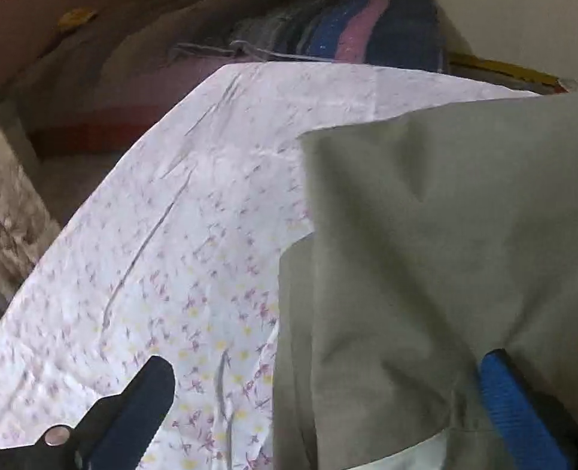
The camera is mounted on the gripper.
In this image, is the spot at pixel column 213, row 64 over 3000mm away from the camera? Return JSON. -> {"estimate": false}
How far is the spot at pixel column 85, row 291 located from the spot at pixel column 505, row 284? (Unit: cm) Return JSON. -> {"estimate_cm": 22.1}
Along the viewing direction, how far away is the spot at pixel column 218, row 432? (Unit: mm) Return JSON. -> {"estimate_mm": 141}
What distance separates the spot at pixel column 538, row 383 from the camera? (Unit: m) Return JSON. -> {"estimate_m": 0.094}
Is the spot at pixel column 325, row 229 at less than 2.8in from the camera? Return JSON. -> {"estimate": false}
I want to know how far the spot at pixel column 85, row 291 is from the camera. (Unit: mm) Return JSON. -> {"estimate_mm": 202}
